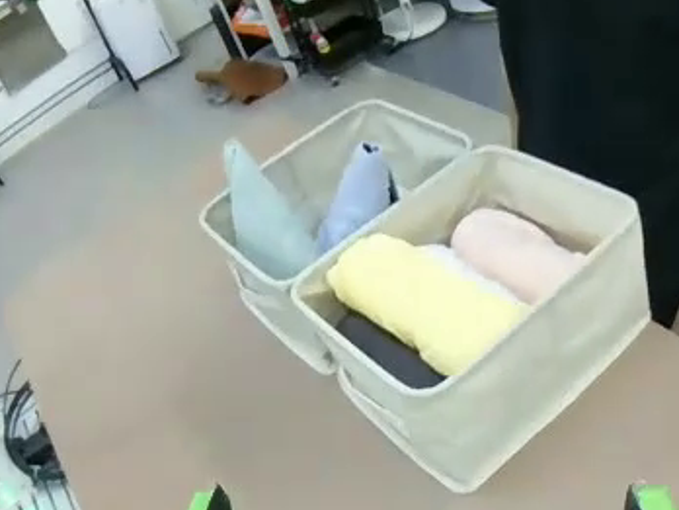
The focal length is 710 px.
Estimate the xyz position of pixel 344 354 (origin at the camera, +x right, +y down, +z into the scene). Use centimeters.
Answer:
(0.4, 8.5, 60.6)

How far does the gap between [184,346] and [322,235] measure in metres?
0.241

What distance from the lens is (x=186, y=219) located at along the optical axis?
3.658 ft

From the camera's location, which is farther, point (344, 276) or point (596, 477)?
point (344, 276)

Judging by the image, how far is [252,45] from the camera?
12.445 ft

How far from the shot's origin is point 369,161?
0.692 m

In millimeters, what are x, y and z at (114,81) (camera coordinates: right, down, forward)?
(-1465, -1128, 4355)

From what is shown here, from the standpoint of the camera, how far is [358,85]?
125.66 inches

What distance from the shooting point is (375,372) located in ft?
1.840

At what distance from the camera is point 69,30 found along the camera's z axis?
13.383 ft

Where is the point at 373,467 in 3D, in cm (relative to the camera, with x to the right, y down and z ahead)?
(3.1, 20.5, 66.4)

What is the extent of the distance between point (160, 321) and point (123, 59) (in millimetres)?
3511

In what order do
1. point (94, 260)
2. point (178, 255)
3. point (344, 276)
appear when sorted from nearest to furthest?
point (344, 276) → point (178, 255) → point (94, 260)

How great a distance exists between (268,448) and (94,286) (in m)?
0.489

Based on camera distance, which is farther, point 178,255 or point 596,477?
point 178,255

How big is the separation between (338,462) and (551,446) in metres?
0.210

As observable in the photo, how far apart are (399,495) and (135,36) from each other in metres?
3.928

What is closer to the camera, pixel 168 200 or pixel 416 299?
pixel 416 299

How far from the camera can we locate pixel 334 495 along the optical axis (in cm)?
65.7

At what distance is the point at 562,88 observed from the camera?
782 mm

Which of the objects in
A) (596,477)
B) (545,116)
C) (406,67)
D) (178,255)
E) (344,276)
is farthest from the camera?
(406,67)

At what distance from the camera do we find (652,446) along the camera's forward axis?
0.574 meters

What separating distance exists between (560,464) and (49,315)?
2.674 feet
